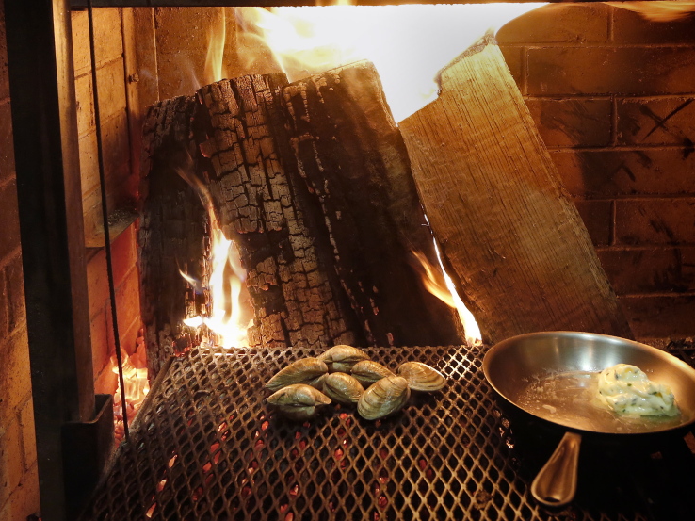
### Estimate the distance that separates the clam at (299,401) and point (383,187). Report lengths in centimeters. Round it.
37 cm

### How far from the camera would you say the pile of clam at (347,383) is? Report lengths in centimeters. Round it.
111 cm

### Tell me the distance from the viewpoint to the clam at (299,401). Report lengths in centimeters. Round it.
109 cm

### Checking: how far is the frying pan at (572,390) from my camera right now? Report lengths in centimeters. Round it.
109 cm

### What's the as-the-crow-flies distance from the food in pan at (634,393) to the pile of clam at (347,383)? Report lengths in centimeters. Round it.
26 cm

